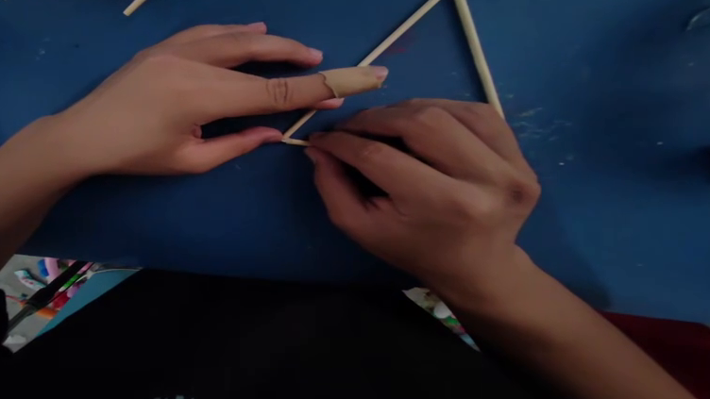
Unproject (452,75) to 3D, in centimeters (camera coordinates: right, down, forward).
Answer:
(5.4, -9.7, 21.0)

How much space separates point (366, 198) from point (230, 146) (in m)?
0.09

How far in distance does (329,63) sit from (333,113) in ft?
0.13

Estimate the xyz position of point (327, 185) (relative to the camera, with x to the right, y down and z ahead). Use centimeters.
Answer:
(-1.4, -1.0, 19.3)

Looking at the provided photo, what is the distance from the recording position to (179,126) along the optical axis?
0.12m

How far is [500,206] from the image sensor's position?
0.17m

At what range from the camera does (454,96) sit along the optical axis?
0.708 feet

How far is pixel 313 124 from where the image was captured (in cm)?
19.6

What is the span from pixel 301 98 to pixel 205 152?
6.3 centimetres

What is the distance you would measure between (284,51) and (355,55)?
0.156 feet

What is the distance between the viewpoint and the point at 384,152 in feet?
0.54

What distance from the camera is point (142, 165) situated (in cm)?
13.2

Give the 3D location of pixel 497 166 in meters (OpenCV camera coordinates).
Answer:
(0.055, -0.020, 0.167)

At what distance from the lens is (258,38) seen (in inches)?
5.42

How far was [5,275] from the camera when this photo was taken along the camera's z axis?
103.8cm

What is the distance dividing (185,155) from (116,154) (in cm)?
3.6

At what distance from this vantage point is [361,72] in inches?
5.38
